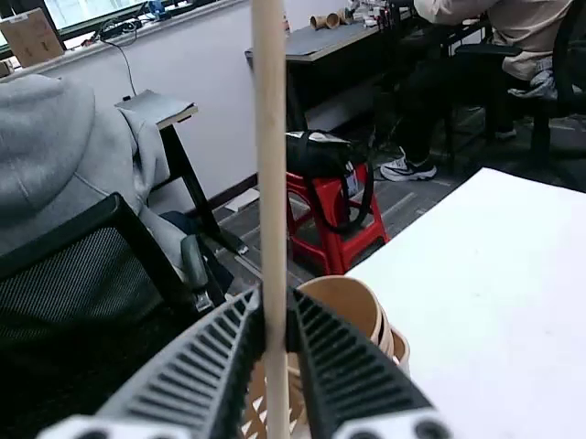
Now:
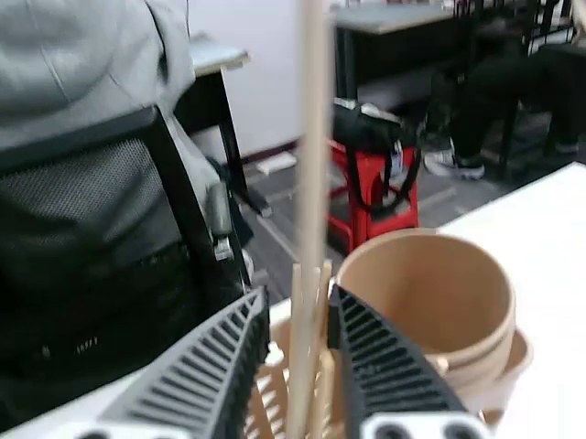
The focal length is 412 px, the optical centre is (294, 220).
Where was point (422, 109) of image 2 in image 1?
[369, 121]
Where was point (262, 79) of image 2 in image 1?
[213, 124]
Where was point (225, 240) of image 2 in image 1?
[204, 293]
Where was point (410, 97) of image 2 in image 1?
[356, 113]
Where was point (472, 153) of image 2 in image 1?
[421, 155]
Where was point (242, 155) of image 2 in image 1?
[209, 200]
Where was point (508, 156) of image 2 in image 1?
[454, 152]
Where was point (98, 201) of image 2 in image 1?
[81, 286]
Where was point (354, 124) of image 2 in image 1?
[305, 153]
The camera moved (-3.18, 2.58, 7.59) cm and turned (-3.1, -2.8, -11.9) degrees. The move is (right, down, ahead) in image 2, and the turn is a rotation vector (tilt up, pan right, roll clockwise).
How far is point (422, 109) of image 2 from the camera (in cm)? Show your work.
Same point in image 1: (369, 121)
Lens distortion: small
Corrected for the turn = (369, 121) rotated by (3.1, 2.8, 11.9) degrees = (413, 116)
Shift in x = 413 - 422 = -9 px, too small to triangulate
Estimated depth: about 255.0 cm
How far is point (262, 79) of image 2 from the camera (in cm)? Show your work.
Same point in image 1: (213, 124)
Lens distortion: small
Corrected for the turn = (213, 124) rotated by (3.1, 2.8, 11.9) degrees = (256, 88)
Shift in y = 88 - 79 = 9 px, too small to triangulate
Estimated depth: about 212.9 cm
